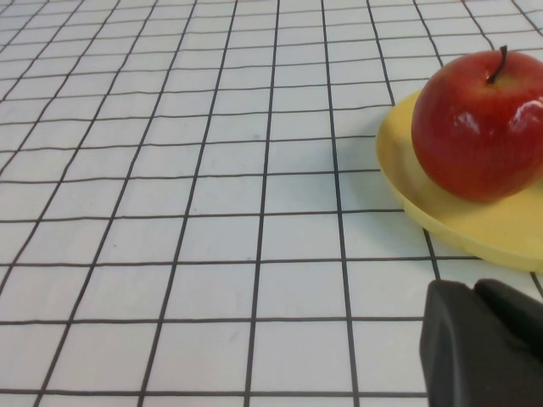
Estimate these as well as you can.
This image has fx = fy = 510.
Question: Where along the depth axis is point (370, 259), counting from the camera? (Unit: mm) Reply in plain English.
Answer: Estimated at 286 millimetres.

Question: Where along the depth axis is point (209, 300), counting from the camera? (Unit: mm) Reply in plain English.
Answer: Estimated at 276 millimetres.

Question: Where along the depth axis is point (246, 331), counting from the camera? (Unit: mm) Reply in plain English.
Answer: Estimated at 259 millimetres.

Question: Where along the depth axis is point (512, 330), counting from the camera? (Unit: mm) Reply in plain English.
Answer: Estimated at 87 millimetres.

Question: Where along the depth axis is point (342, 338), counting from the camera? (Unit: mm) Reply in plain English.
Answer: Estimated at 250 millimetres.

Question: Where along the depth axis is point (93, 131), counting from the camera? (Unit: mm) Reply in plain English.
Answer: Estimated at 414 millimetres.

